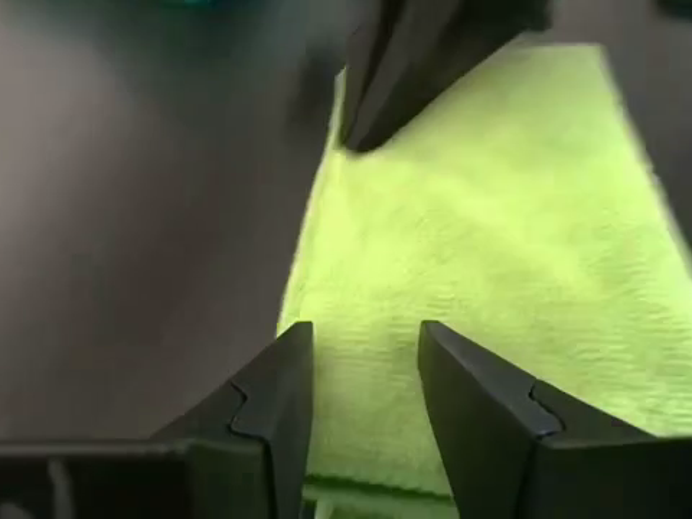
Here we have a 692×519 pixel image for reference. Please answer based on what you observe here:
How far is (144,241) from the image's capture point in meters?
0.169

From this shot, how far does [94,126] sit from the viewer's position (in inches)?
8.13

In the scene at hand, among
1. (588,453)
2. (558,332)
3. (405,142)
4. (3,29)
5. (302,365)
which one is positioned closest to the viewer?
(588,453)

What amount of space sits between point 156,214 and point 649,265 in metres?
0.164

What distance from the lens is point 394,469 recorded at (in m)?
0.110

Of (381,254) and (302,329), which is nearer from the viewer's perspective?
(302,329)

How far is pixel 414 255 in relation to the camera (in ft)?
0.470

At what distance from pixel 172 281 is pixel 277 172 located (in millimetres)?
59

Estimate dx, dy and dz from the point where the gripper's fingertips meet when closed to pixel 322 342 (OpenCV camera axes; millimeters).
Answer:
(-12, 3, 19)

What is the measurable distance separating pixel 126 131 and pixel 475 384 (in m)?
0.190

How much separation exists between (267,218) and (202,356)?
0.056 m

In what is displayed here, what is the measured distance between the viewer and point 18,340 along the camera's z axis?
15.0cm

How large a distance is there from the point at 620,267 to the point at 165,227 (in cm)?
15.1

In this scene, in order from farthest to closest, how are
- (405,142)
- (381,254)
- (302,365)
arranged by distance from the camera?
(405,142) → (381,254) → (302,365)

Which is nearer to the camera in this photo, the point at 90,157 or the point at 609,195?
the point at 609,195

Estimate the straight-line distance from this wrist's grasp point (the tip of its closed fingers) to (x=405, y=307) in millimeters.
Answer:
27

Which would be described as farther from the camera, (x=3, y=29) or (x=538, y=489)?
(x=3, y=29)

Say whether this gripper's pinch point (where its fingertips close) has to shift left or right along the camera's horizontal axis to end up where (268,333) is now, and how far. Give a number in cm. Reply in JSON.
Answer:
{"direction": "left", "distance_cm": 3.0}

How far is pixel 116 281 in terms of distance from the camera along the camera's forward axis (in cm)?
16.1

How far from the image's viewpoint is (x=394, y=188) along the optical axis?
0.522 ft

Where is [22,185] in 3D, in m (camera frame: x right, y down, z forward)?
(-0.136, -0.031, 0.189)

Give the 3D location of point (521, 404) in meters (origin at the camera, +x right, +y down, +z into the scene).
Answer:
(0.025, 0.021, 0.067)

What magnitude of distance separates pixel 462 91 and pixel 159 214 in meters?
0.125

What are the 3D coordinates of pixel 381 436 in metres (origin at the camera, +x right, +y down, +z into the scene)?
(0.008, 0.043, 0.114)

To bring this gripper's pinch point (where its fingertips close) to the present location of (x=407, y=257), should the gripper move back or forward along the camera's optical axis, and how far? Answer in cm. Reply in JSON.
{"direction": "forward", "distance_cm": 3.3}

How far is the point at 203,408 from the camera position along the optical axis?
65mm

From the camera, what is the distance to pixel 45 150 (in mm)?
200
